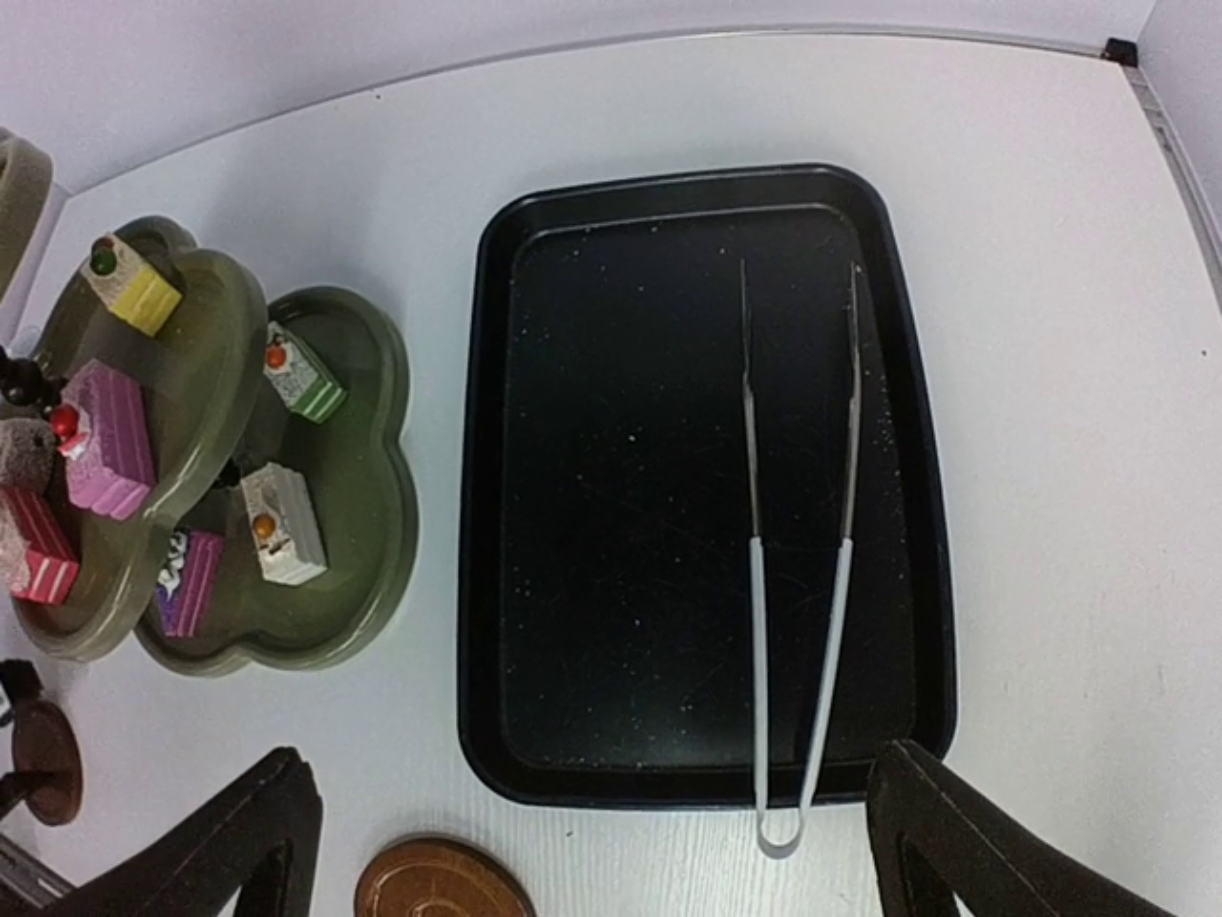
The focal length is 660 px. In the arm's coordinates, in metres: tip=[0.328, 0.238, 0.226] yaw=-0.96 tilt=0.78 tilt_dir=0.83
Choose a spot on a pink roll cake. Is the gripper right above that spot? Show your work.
Pink roll cake: at (107, 453)
Where the gripper would land: (695, 698)
Offset right in the picture ≈ -0.220 m
Offset up in the picture ≈ 0.093 m
Picture right, in the arm's axes = (cos(yaw), sin(yaw)) = (cos(-0.96), sin(-0.96)) = (0.574, -0.819)
Picture up, in the arm's axes = (-sin(yaw), cos(yaw)) = (0.819, 0.574)
Move = offset right × picture right + offset up × picture up = -0.220 × (0.574, -0.819) + 0.093 × (0.819, 0.574) = (-0.050, 0.234) m
Goal = tip + move = (0.328, 0.238) + (-0.050, 0.234) = (0.278, 0.472) m
Distance to move = √((-0.050)² + 0.234²) = 0.239 m
Lined up (within 0.02 m)? 0.239 ≥ 0.02, so no
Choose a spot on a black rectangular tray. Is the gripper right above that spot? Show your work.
Black rectangular tray: at (604, 600)
Where the gripper would land: (695, 698)
Offset right in the picture ≈ -0.045 m
Offset up in the picture ≈ 0.051 m
Picture right, in the arm's axes = (cos(yaw), sin(yaw)) = (cos(-0.96), sin(-0.96)) = (0.574, -0.819)
Picture up, in the arm's axes = (-sin(yaw), cos(yaw)) = (0.819, 0.574)
Move = offset right × picture right + offset up × picture up = -0.045 × (0.574, -0.819) + 0.051 × (0.819, 0.574) = (0.016, 0.066) m
Goal = tip + move = (0.328, 0.238) + (0.016, 0.066) = (0.344, 0.304) m
Distance to move = √(0.016² + 0.066²) = 0.068 m
Lined up (within 0.02 m)? 0.068 ≥ 0.02, so no
